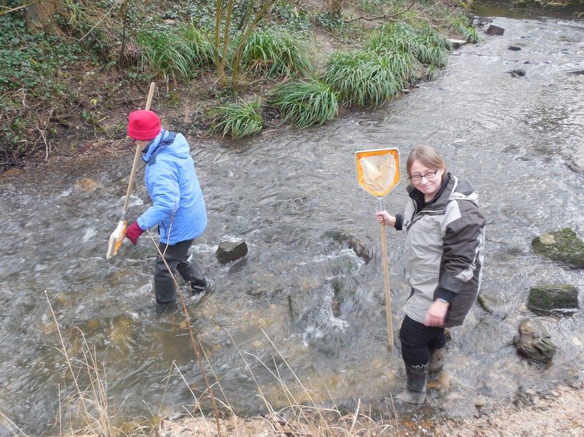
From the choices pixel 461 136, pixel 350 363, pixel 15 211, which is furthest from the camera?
pixel 461 136

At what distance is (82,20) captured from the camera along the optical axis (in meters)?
7.79

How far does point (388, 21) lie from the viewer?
40.3 feet

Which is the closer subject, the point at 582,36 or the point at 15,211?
the point at 15,211

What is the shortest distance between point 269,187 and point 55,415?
371 cm

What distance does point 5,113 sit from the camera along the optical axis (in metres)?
6.63

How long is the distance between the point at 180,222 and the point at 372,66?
6.37 meters

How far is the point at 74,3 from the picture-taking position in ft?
26.2

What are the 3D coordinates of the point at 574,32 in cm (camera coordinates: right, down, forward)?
(844, -557, 1403)

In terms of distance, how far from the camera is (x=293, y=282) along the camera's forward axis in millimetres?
4486

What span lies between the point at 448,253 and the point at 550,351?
148 centimetres

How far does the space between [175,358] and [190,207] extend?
1.18 meters

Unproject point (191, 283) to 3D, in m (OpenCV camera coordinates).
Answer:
(-0.91, 0.59, 4.27)

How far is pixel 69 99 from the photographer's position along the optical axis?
283 inches

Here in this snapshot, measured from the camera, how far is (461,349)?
3.54 m

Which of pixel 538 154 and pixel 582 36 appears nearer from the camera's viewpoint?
pixel 538 154

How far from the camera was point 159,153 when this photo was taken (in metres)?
3.50

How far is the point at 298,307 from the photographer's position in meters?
4.11

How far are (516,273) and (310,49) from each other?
674 cm

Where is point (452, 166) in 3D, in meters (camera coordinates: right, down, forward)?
(2.21, -0.72, 6.50)

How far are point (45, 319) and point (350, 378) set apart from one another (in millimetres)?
2634

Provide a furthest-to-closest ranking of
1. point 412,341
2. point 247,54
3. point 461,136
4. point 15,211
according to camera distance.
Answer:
1. point 247,54
2. point 461,136
3. point 15,211
4. point 412,341

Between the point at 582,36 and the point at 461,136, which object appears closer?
the point at 461,136
